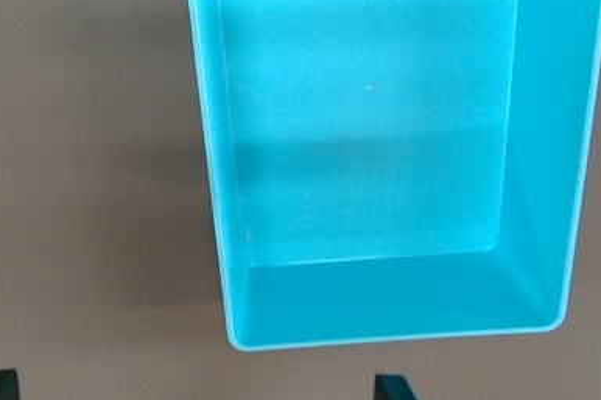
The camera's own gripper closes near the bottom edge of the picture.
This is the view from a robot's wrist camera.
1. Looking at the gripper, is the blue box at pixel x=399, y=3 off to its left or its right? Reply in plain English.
Right, I think.
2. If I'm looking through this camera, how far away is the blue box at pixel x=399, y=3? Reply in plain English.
Roughly 17.4 inches from the viewpoint.
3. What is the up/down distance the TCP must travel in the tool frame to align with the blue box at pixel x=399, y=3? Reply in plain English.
You need 5.9 inches up.
